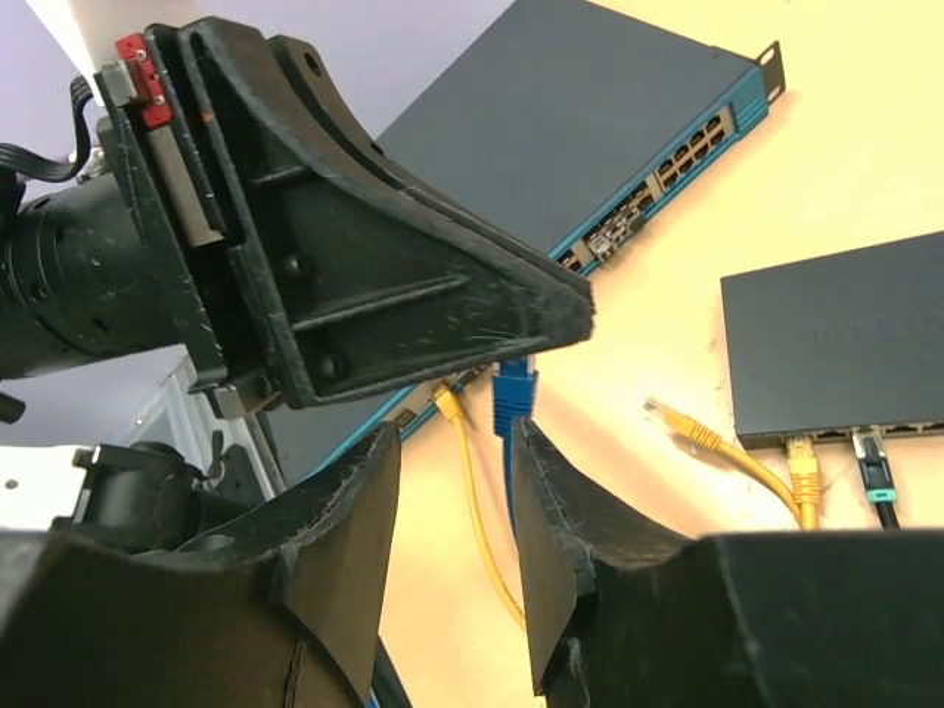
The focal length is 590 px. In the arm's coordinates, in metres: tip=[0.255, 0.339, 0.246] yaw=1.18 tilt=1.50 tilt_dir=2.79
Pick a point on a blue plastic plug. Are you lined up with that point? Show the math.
Blue plastic plug: at (514, 396)
Where the gripper would land if lowered straight down: (682, 599)
Error right in the picture ≈ 0.007 m (measured parallel to the ground, though from here the point appears left of the landing spot)
Error up in the picture ≈ 0.019 m
Picture right, in the arm's axes = (cos(yaw), sin(yaw)) = (cos(1.18), sin(1.18)) = (0.381, 0.925)
Picture up, in the arm's axes = (-sin(yaw), cos(yaw)) = (-0.925, 0.381)
Move = error right * picture right + error up * picture up = 0.007 * (0.381, 0.925) + 0.019 * (-0.925, 0.381) = (-0.015, 0.014) m
New position = tip + move = (0.255, 0.339) + (-0.015, 0.014) = (0.240, 0.353) m
Distance to move = sqrt((-0.015)^2 + 0.014^2) = 0.021 m
Lined up (within 0.02 m)? 0.021 >= 0.02, so no
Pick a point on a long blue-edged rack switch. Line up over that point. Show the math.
Long blue-edged rack switch: at (634, 140)
Where the gripper would land if lowered straight down: (682, 599)
Error right in the picture ≈ 0.044 m (measured parallel to the ground, though from here the point appears left of the landing spot)
Error up in the picture ≈ 0.280 m
Picture right, in the arm's axes = (cos(yaw), sin(yaw)) = (cos(1.18), sin(1.18)) = (0.381, 0.925)
Picture up, in the arm's axes = (-sin(yaw), cos(yaw)) = (-0.925, 0.381)
Move = error right * picture right + error up * picture up = 0.044 * (0.381, 0.925) + 0.280 * (-0.925, 0.381) = (-0.242, 0.147) m
New position = tip + move = (0.255, 0.339) + (-0.242, 0.147) = (0.013, 0.486) m
Distance to move = sqrt((-0.242)^2 + 0.147^2) = 0.283 m
Lined up to begin with (within 0.02 m)? 0.283 >= 0.02, so no
